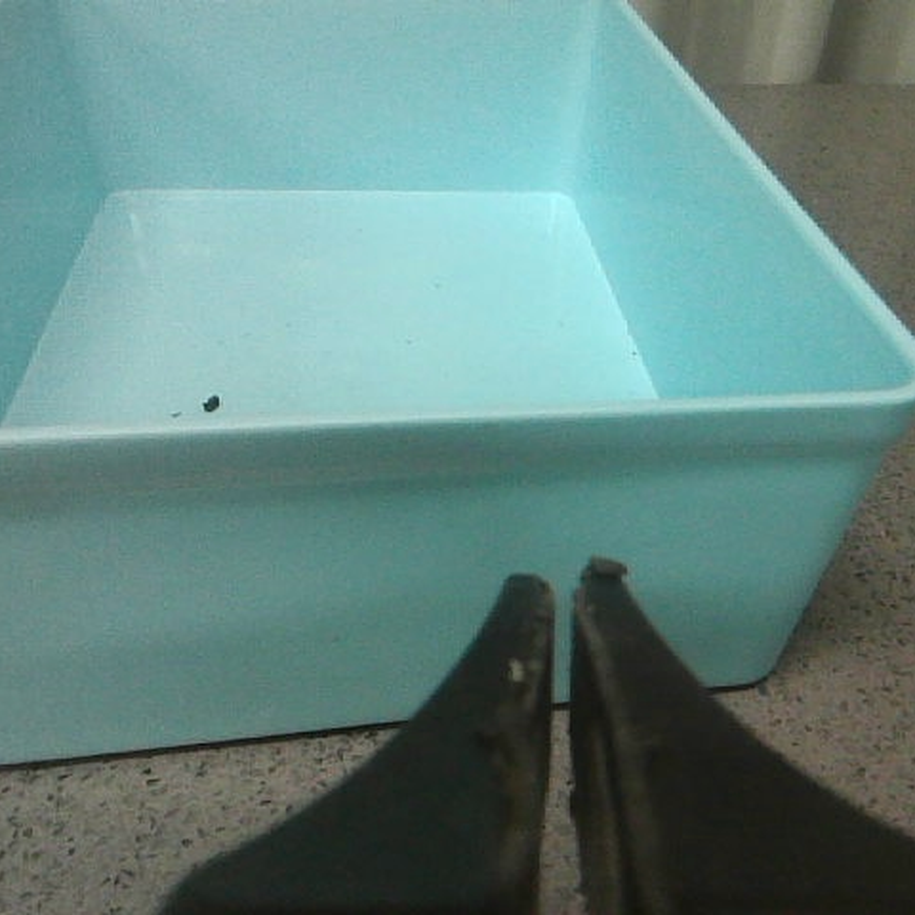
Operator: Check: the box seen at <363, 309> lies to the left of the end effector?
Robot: Yes
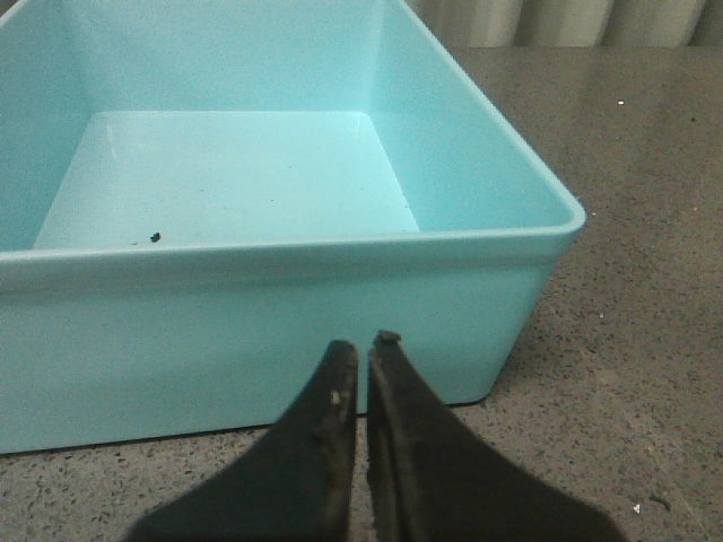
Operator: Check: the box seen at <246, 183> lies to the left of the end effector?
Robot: Yes
